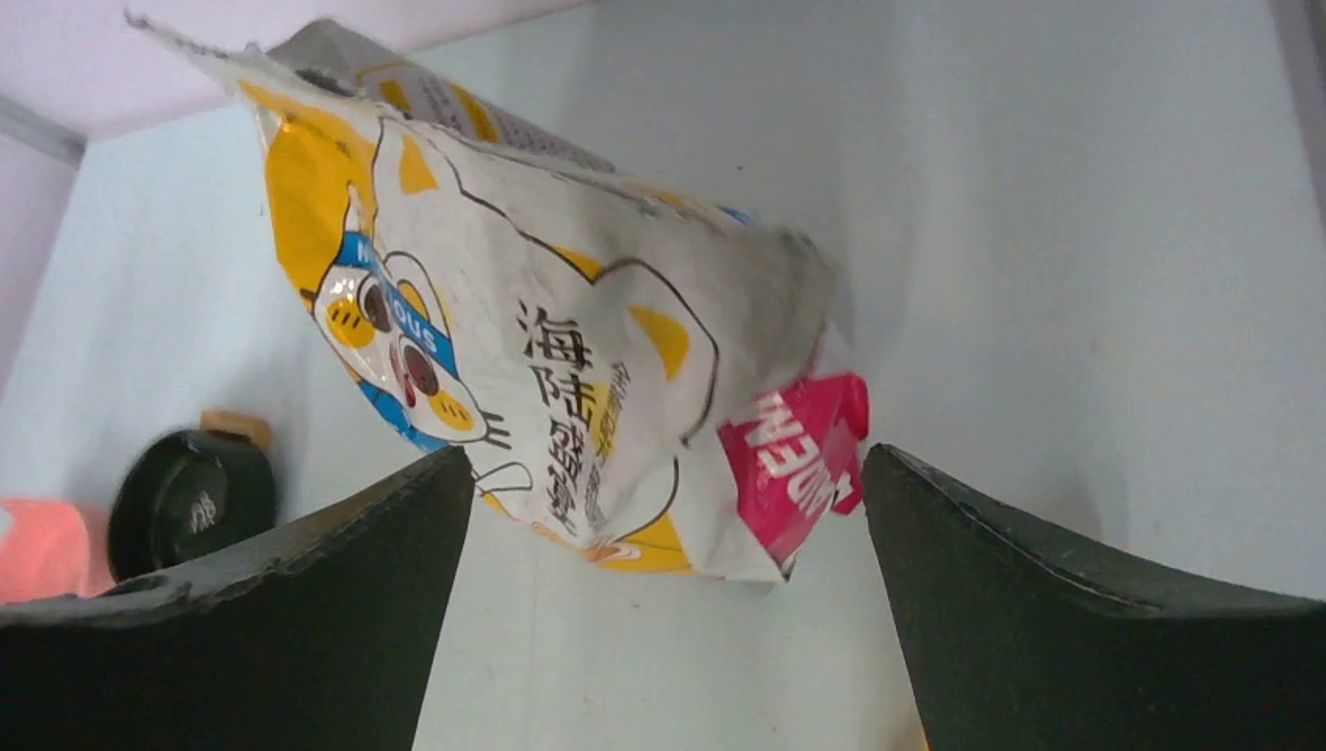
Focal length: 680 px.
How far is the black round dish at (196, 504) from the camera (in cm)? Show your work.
True span ≈ 13.3 cm
Edge pixels: (110, 520), (270, 466)
Span in pixels = √((270 − 110)² + (520 − 466)²) = 169 px
Depth = focal length × true span / span in pixels = 680 × 13.3 / 169 = 53.5 cm
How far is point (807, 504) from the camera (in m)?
0.302
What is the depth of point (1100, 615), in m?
0.068
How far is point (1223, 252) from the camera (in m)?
0.340
